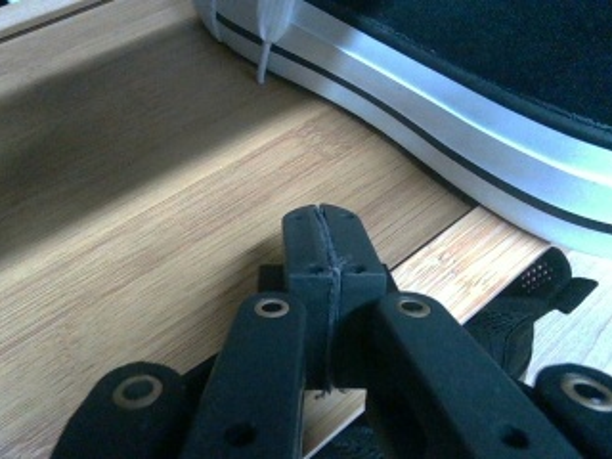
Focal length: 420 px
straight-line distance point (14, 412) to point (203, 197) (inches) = 2.9
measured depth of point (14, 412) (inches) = 3.6
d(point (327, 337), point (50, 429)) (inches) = 2.6
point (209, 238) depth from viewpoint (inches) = 4.7
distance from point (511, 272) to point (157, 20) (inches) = 6.9
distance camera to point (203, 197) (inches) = 5.0
